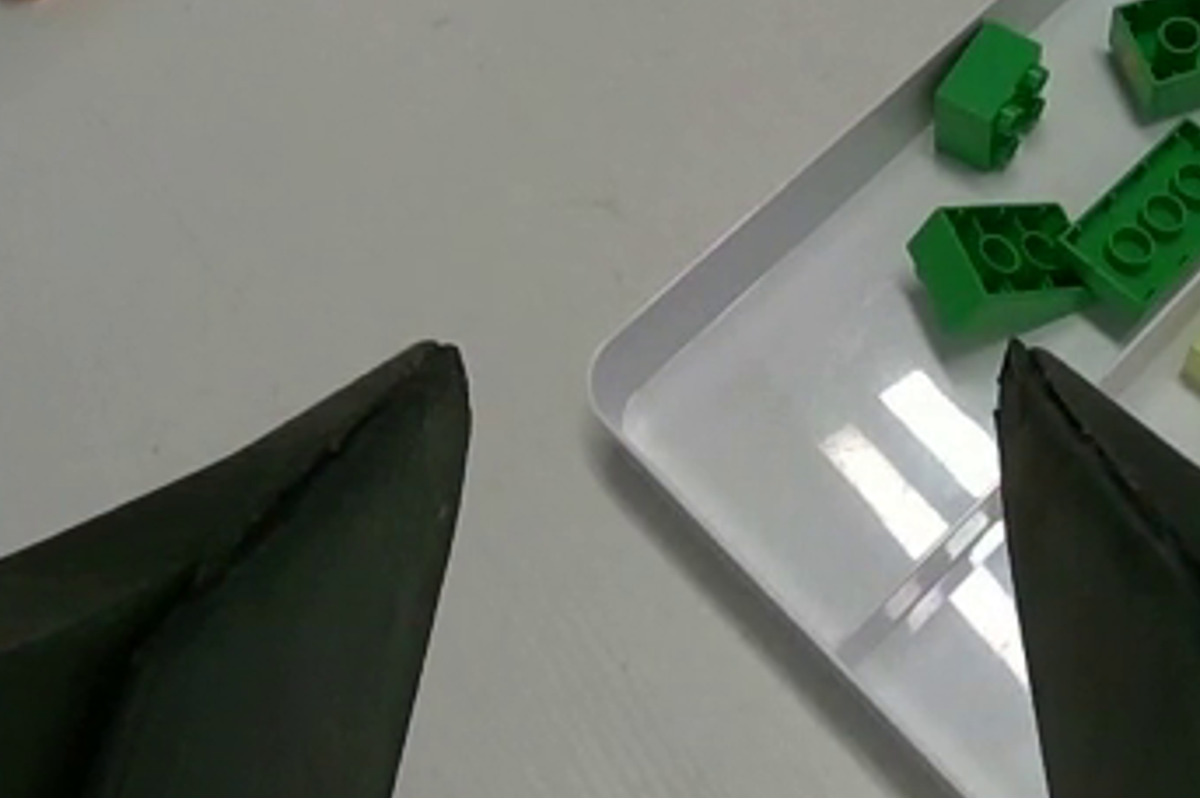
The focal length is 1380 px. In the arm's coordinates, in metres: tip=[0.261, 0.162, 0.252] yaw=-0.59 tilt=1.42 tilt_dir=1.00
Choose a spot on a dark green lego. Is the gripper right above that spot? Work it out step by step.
Dark green lego: pixel (1194, 187)
Spot straight below the gripper: (848, 762)
Error right in the picture ~ 0.108 m
Error up in the picture ~ 0.159 m
Picture right, in the arm's axes = (cos(yaw), sin(yaw)) = (cos(-0.59), sin(-0.59)) = (0.831, -0.556)
Picture up, in the arm's axes = (-sin(yaw), cos(yaw)) = (0.556, 0.831)
Move = error right * picture right + error up * picture up = 0.108 * (0.831, -0.556) + 0.159 * (0.556, 0.831) = (0.178, 0.072) m
Target = tip + move = (0.261, 0.162) + (0.178, 0.072) = (0.439, 0.234) m
Distance to move = sqrt(0.178**2 + 0.072**2) = 0.192 m
Lined up (within 0.02 m)? 0.192 >= 0.02, so no
